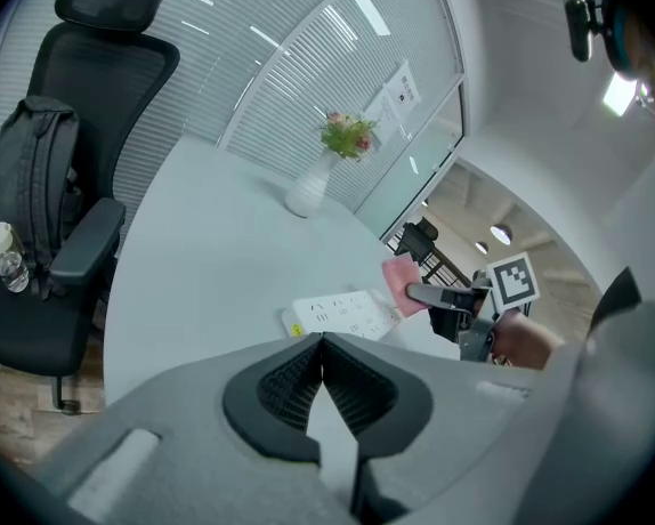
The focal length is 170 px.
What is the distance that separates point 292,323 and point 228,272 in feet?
0.33

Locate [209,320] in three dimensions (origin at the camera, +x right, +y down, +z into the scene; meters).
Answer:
(-0.109, 0.055, 0.139)

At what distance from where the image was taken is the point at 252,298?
189 mm

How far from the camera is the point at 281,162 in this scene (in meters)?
0.75

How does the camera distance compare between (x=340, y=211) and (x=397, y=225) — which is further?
(x=397, y=225)

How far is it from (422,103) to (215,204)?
152.2cm

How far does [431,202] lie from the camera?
4270 millimetres

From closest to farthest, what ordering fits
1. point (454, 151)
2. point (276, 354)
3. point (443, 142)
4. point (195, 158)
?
point (276, 354) < point (195, 158) < point (443, 142) < point (454, 151)

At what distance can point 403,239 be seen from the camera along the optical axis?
1.98 metres

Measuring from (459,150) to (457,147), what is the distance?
58mm

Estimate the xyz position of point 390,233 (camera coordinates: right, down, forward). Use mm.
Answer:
(838, -378, 2177)

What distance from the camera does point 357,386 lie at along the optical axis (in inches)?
2.91

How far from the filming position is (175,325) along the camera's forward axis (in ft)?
0.37

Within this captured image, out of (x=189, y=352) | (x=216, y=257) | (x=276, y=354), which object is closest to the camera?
(x=276, y=354)

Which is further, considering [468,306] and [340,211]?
[340,211]

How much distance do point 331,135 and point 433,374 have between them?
0.47 m

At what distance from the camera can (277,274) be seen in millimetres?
248

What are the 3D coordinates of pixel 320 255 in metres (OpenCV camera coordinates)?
(-0.017, -0.016, 0.380)

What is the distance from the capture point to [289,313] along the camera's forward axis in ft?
0.61

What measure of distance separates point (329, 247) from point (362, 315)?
0.23m

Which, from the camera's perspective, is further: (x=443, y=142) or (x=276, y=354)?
(x=443, y=142)

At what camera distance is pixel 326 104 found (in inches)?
25.01

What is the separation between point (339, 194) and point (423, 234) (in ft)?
4.22
